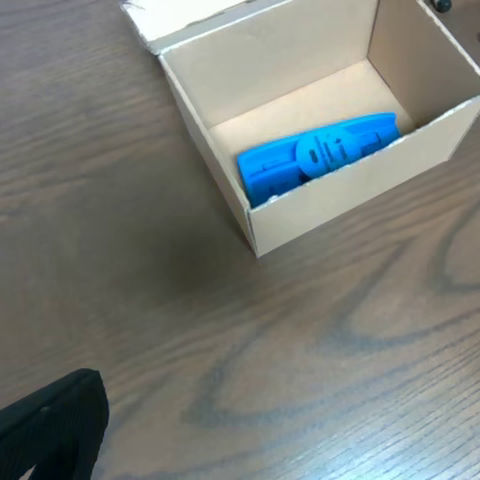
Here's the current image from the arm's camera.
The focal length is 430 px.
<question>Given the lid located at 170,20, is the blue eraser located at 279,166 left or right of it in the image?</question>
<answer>Right</answer>
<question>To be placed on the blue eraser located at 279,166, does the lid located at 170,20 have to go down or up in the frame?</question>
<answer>Down</answer>
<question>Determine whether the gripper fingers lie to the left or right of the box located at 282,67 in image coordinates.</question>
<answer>Right</answer>
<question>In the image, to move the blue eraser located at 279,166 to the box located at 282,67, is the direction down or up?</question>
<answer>Up</answer>
